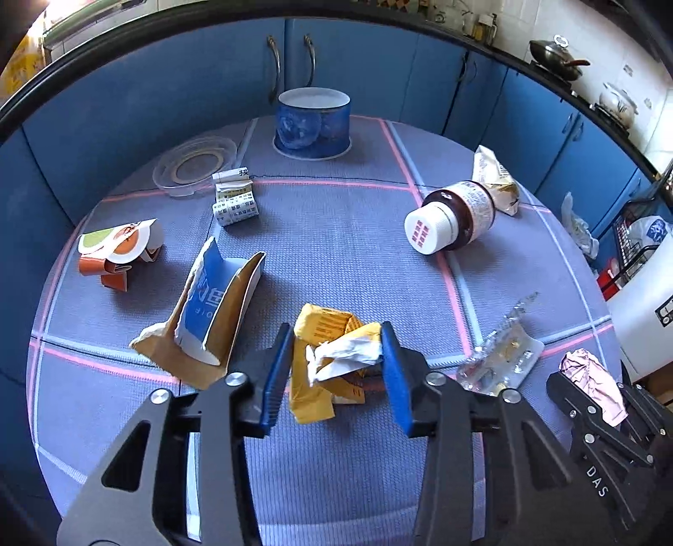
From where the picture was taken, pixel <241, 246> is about 17 cm away.
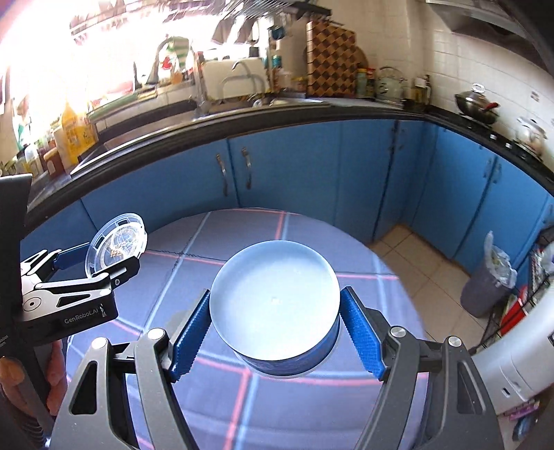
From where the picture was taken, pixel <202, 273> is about 33 cm away.
